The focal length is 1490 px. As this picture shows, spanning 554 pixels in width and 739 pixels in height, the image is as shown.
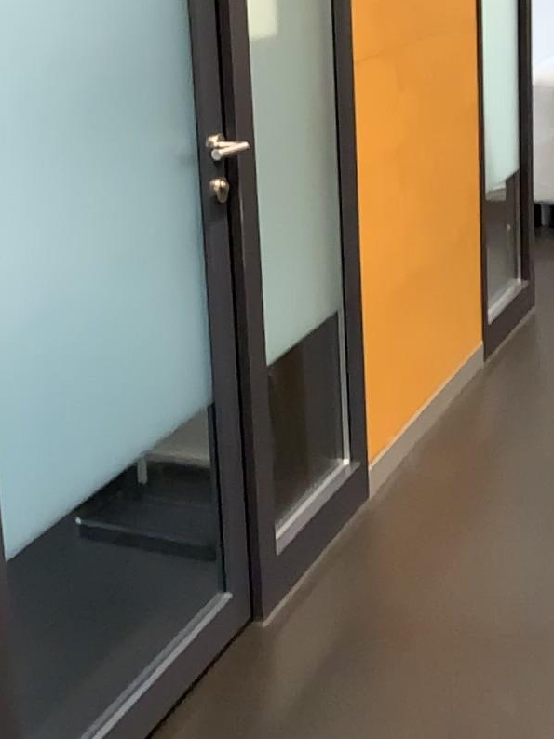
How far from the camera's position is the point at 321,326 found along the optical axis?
11.5ft

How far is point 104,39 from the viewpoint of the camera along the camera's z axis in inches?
97.0

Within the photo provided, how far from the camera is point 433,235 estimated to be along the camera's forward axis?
13.6 ft

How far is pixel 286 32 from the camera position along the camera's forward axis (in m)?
3.17

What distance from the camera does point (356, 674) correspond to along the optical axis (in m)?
2.96

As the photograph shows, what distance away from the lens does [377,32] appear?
11.7ft

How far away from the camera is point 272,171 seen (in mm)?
3172

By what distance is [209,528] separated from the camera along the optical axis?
352cm

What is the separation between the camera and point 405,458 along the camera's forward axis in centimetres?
401
